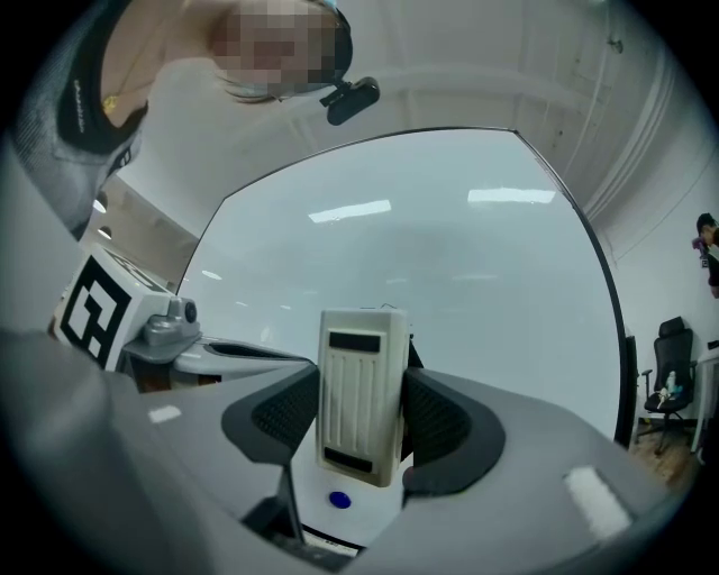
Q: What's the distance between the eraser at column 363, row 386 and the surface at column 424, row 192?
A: 350 mm.
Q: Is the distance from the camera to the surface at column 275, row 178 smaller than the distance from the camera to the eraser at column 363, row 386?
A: No.
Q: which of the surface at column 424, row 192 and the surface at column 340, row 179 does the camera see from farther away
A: The surface at column 340, row 179.
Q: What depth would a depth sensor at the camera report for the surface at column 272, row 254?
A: 369 mm.
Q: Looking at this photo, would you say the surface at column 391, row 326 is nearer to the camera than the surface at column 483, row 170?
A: Yes.
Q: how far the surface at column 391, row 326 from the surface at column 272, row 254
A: 365 mm.
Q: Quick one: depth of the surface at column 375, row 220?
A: 315 mm.
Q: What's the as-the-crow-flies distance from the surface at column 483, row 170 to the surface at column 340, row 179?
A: 342 mm.
